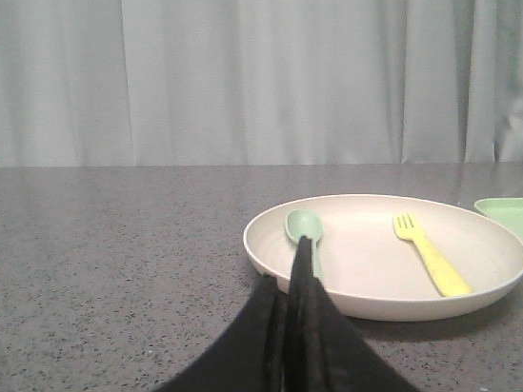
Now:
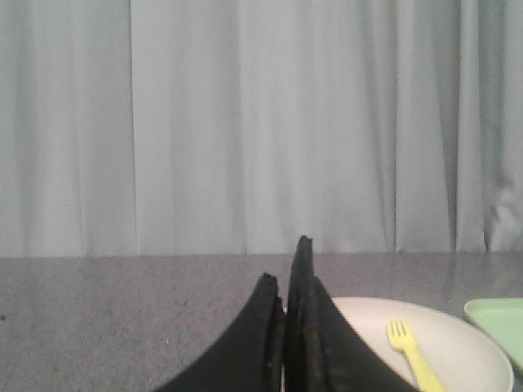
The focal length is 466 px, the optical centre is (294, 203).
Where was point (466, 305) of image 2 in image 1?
[475, 203]
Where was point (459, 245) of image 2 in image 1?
[468, 155]
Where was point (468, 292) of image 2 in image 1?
[477, 194]
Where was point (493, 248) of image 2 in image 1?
[503, 158]
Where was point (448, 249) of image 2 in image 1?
[456, 160]
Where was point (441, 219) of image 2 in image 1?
[450, 128]
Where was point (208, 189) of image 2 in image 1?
[205, 96]
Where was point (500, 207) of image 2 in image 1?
[513, 117]
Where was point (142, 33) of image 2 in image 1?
out of view
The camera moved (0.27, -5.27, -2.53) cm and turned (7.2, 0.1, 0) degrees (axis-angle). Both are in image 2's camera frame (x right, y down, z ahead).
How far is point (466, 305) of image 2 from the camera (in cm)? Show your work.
In image 1: (475, 203)
Lens distortion: small
With the camera's turn undone = (475, 203) rotated by (-7.2, -0.1, 0) degrees = (475, 262)
Parallax in y = 262 − 305 = -43 px
Pixels from centre = 262 − 203 = 59 px
Depth = (focal length × move down − pixels from centre × move ahead) / parallax = (466 × (-5.27) − 59 × (-2.53)) / (-43) = (-2455.82 − (-149.27)) / (-43) = -2306.55 / (-43) = 53.6 cm
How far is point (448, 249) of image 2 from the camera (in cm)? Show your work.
In image 1: (456, 160)
Lens distortion: small
With the camera's turn undone = (456, 160) rotated by (-7.2, -0.1, 0) degrees = (454, 219)
Parallax in y = 219 − 249 = -30 px
Pixels from centre = 219 − 203 = 16 px
Depth = (focal length × move down − pixels from centre × move ahead) / parallax = (466 × (-5.27) − 16 × (-2.53)) / (-30) = (-2455.82 − (-40.48)) / (-30) = -2415.34 / (-30) = 80.5 cm
